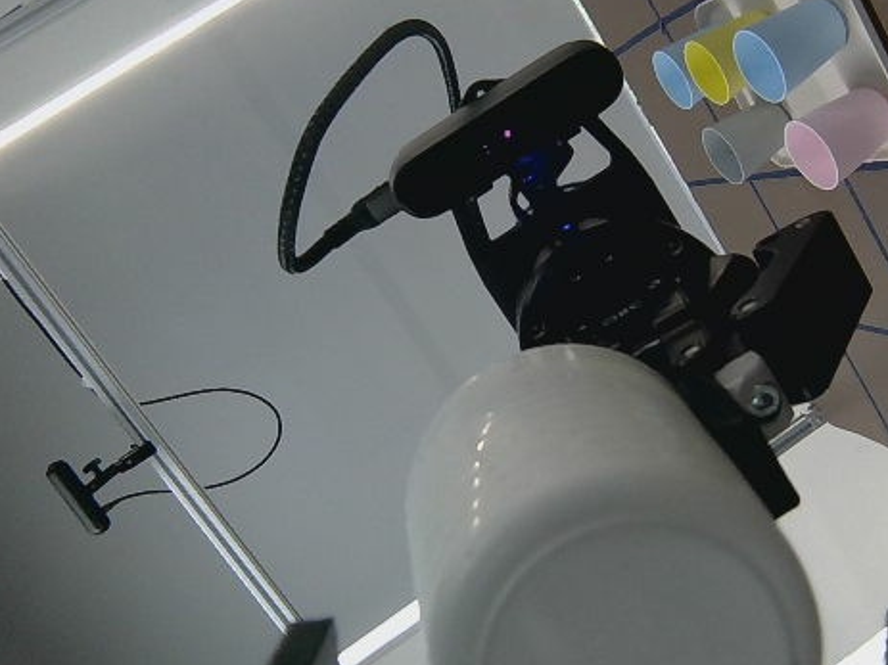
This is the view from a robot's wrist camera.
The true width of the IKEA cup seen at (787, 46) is 2.5 inches.
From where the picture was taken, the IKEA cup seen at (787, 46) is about 32.0 inches away.
